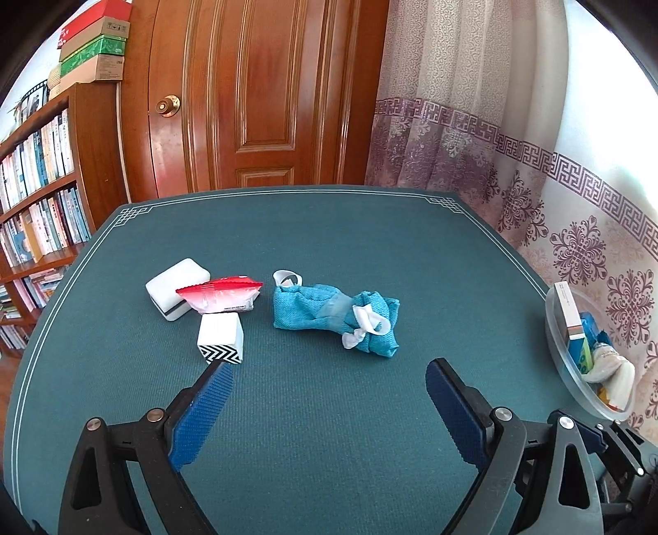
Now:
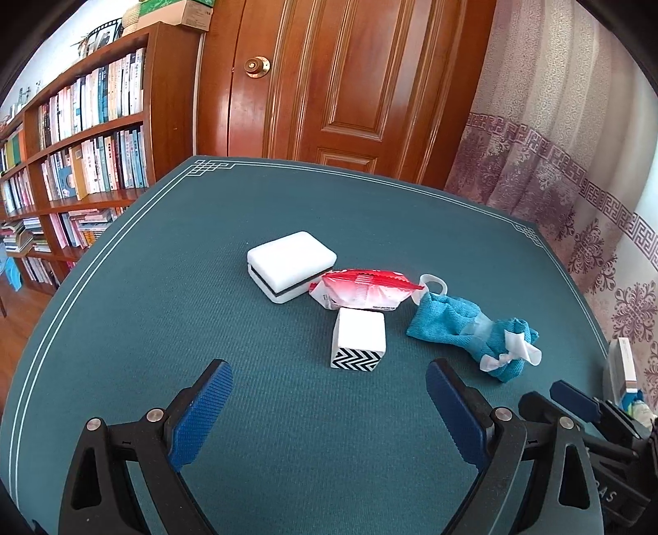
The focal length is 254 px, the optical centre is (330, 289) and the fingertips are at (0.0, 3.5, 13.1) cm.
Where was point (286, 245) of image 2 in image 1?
[171, 273]
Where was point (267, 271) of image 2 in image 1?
[157, 297]
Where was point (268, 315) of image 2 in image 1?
[165, 331]
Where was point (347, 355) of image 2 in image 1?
[210, 351]
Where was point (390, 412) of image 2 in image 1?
[257, 396]
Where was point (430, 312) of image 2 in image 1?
[280, 303]
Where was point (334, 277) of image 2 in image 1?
[184, 291]
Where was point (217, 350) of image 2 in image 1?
[130, 365]
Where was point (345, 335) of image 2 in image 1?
[202, 335]
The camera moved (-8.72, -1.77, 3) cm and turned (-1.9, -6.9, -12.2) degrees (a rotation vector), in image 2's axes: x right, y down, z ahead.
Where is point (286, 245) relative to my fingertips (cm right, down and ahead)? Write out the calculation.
In image 1: (171, 273)
Lens distortion: too large to triangulate
Depth by eye ~ 20.2 cm
Right of the camera = (x - centre x) * depth / focal length = (286 - 330) * 20.2 / 254 = -3.5 cm
Down from the camera = (y - centre y) * depth / focal length = (245 - 289) * 20.2 / 254 = -3.5 cm
From the fingertips = (right, down, depth) - fingertips = (-3.5, -3.5, 20.2) - (0.0, 3.5, 13.1) = (-3.5, -7.0, 7.1) cm
Between the fingers? no
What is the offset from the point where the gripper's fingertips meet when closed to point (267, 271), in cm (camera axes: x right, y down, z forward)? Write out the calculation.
In image 1: (157, 297)
Lens distortion: too large to triangulate
Depth by eye ~ 18.2 cm
Right of the camera ~ -4.7 cm
Down from the camera ~ -1.3 cm
From the fingertips = (right, down, depth) - fingertips = (-4.7, -1.3, 18.2) - (0.0, 3.5, 13.1) = (-4.7, -4.8, 5.1) cm
Between the fingers? no
